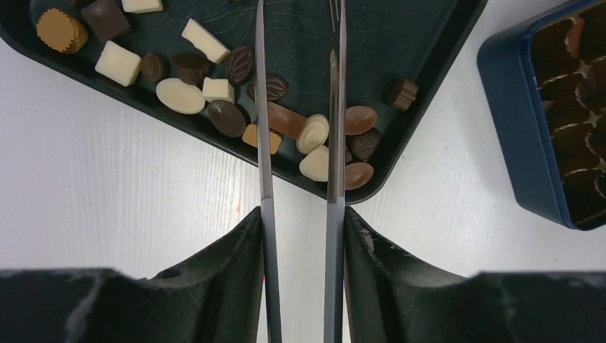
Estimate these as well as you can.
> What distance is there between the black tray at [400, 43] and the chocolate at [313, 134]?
0.113 m
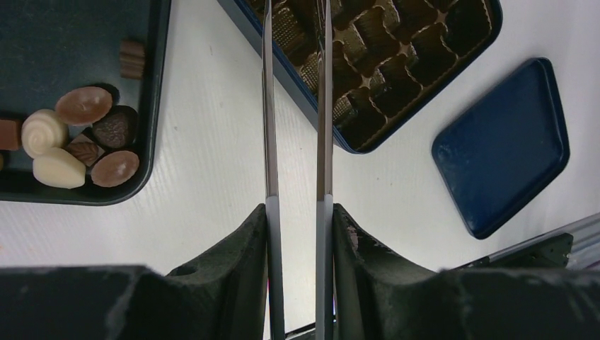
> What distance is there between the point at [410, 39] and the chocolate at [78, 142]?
0.276 m
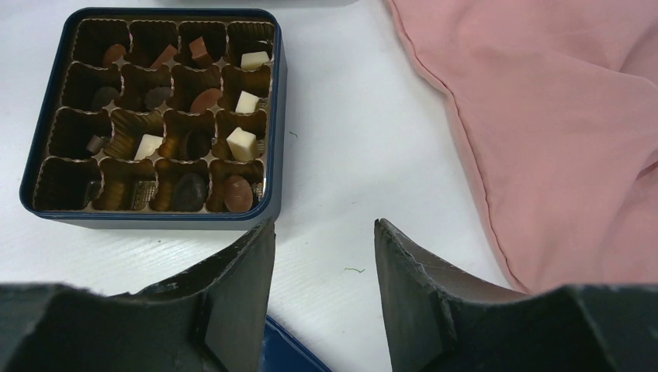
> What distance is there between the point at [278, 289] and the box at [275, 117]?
0.141 m
